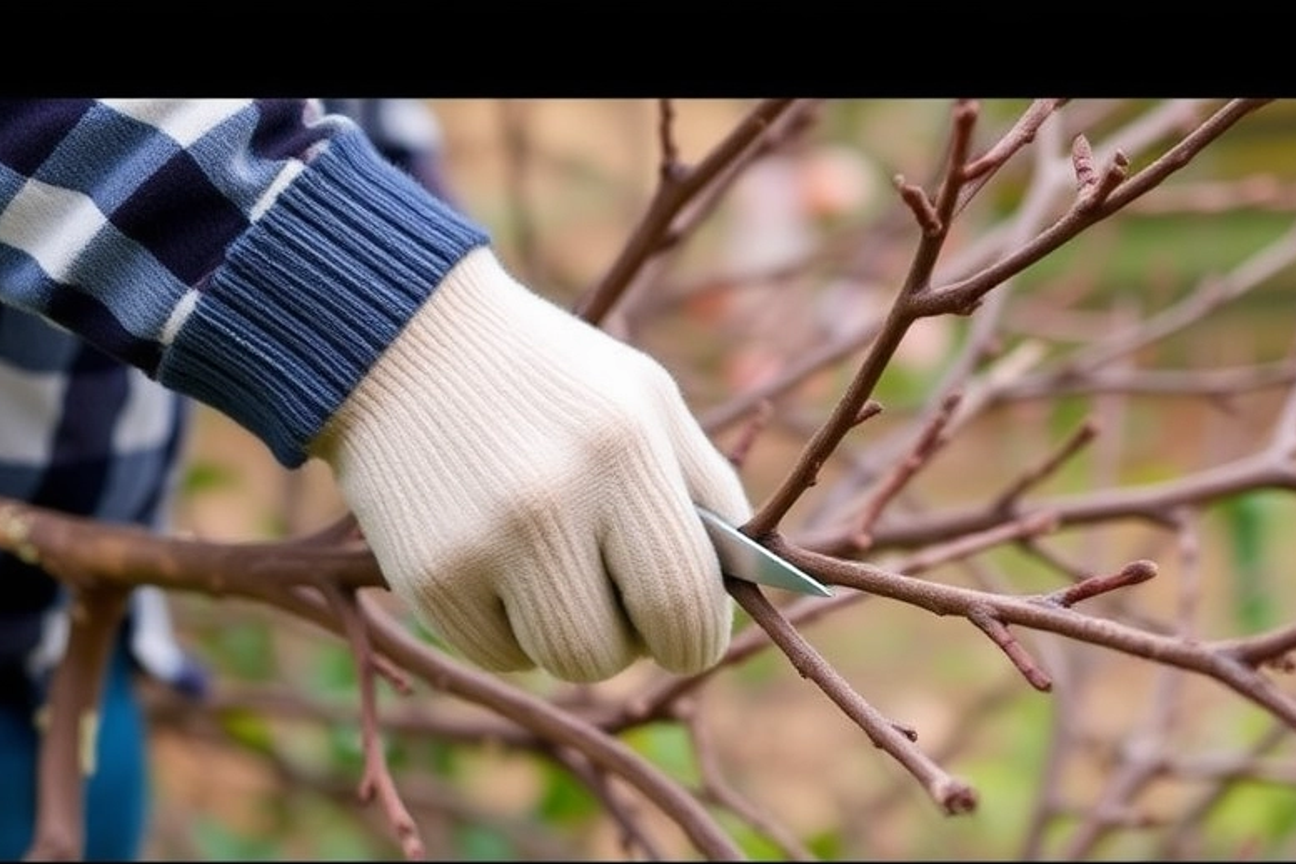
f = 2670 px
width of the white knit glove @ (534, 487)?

3.7 in.

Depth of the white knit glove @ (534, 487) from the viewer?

28.5 in.

